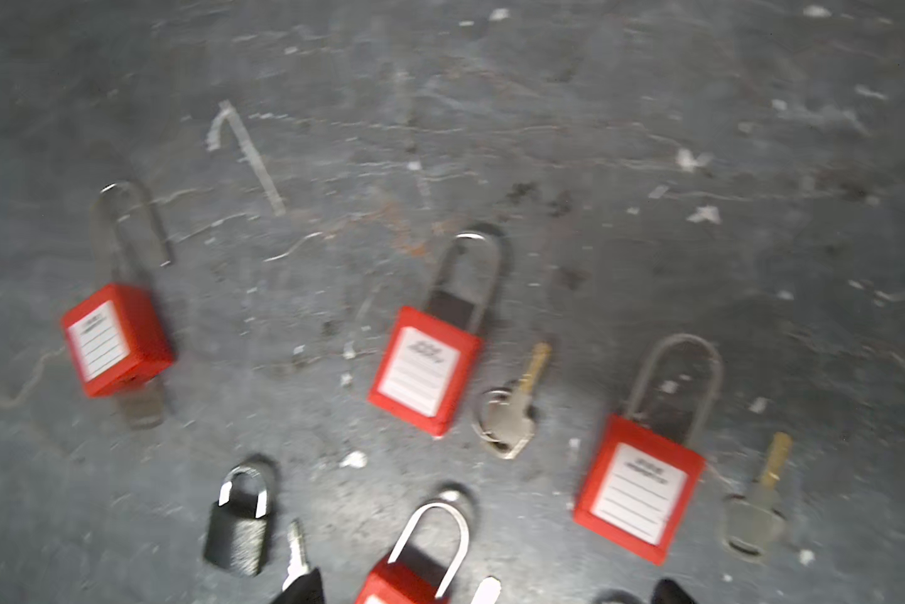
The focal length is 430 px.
If the red padlock at pixel (644, 476) switched sides relative to the gripper, would it end up on the camera's left? -> Yes.
To swap the black padlock at pixel (237, 534) and the red padlock at pixel (644, 476), which way should someone at the camera slide the black padlock at pixel (237, 534), left or right? -> Right.
Which way should the gripper move sideways to bump into the black padlock at pixel (237, 534), left or right, from the camera's view? -> Left.
